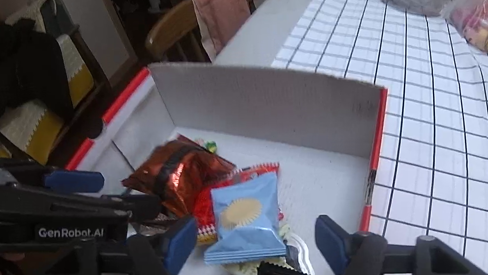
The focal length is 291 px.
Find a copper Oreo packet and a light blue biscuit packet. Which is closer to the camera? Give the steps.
Copper Oreo packet: pixel (182, 176), depth ≈ 27.6 cm
Light blue biscuit packet: pixel (246, 214), depth ≈ 21.7 cm
Depths: 21.7 < 27.6
Closer to the camera: light blue biscuit packet
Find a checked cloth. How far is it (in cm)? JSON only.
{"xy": [458, 120], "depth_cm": 33.5}
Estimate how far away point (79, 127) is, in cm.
161.8
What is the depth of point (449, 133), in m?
0.326
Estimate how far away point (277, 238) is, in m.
0.201
